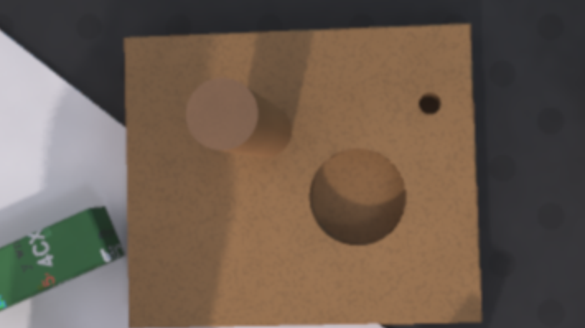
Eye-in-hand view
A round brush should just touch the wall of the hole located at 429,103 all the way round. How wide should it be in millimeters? 7 millimetres
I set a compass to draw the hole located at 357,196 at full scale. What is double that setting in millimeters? 29 millimetres
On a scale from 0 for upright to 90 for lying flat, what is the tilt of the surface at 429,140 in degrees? 90 deg
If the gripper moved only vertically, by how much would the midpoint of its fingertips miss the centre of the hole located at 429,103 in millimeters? 50 millimetres
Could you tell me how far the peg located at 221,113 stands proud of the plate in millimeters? 64 millimetres
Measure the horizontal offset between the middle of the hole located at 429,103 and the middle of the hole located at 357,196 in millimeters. 35 millimetres
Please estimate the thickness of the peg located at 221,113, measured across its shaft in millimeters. 16 millimetres
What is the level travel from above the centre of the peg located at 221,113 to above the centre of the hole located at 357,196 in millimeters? 34 millimetres
